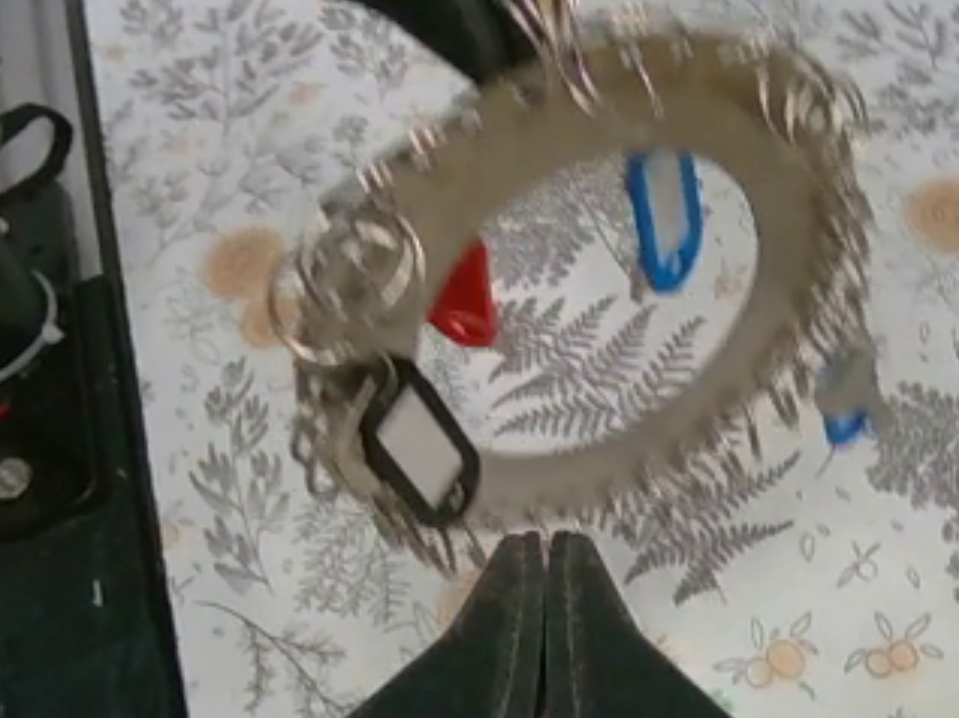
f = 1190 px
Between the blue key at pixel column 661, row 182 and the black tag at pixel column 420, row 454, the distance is 7.6 cm.
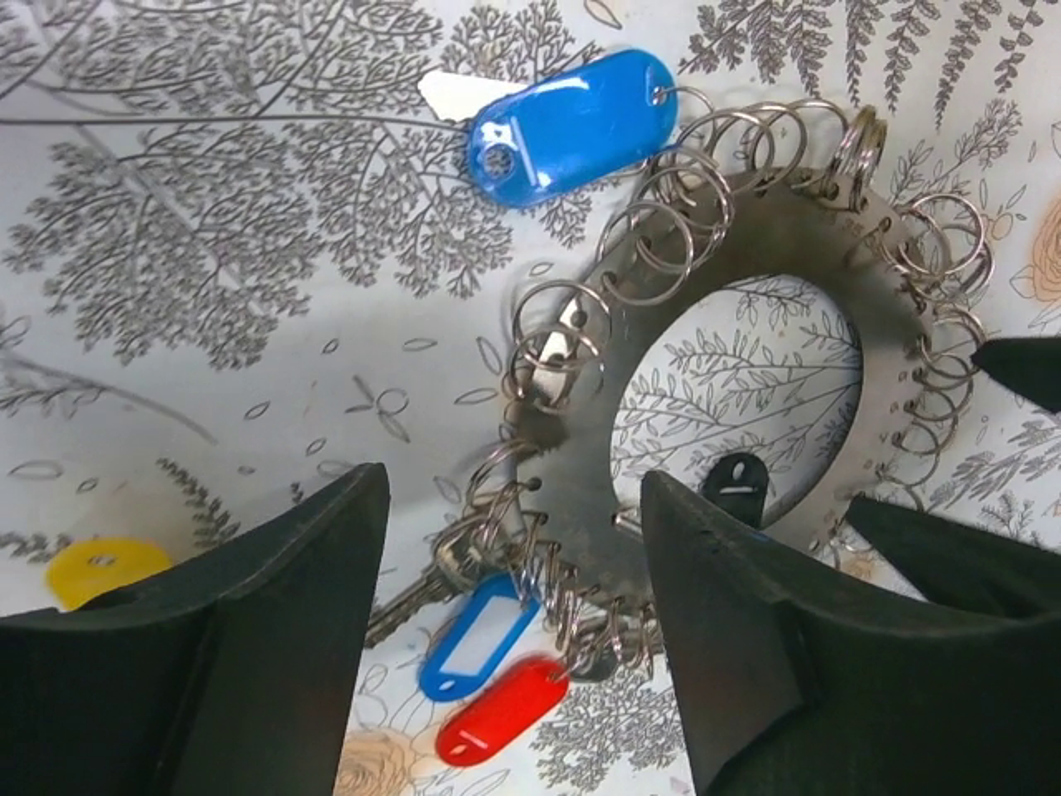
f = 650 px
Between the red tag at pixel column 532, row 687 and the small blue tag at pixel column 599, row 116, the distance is 16.3 cm.
